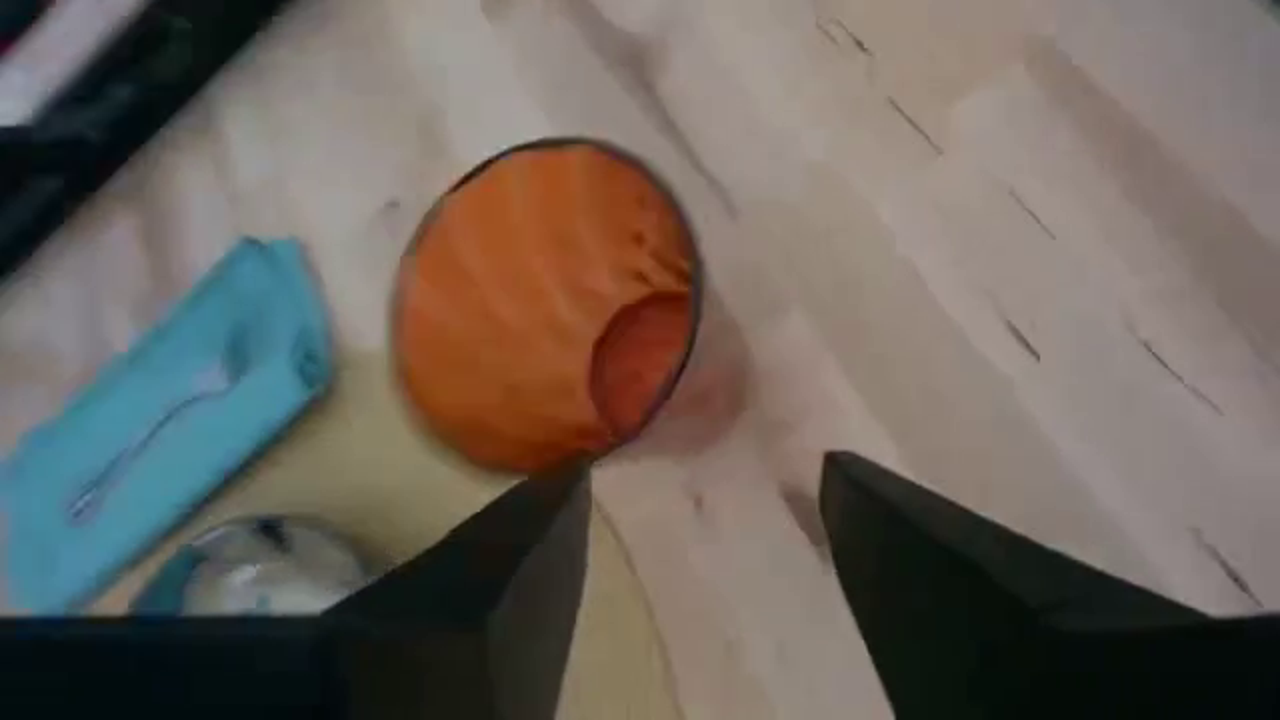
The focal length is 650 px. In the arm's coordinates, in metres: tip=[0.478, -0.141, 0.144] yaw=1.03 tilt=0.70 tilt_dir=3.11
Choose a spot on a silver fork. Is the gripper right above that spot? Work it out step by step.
Silver fork: at (215, 381)
Spot straight below the gripper: (820, 499)
Error right in the picture ≈ -0.306 m
Error up in the picture ≈ 0.061 m
Picture right, in the arm's axes = (cos(yaw), sin(yaw)) = (cos(1.03), sin(1.03)) = (0.515, 0.857)
Picture up, in the arm's axes = (-sin(yaw), cos(yaw)) = (-0.857, 0.515)
Move = error right * picture right + error up * picture up = -0.306 * (0.515, 0.857) + 0.061 * (-0.857, 0.515) = (-0.210, -0.231) m
New position = tip + move = (0.478, -0.141) + (-0.210, -0.231) = (0.268, -0.372) m
Distance to move = sqrt((-0.210)^2 + (-0.231)^2) = 0.312 m
Lined up (within 0.02 m)? 0.312 >= 0.02, so no
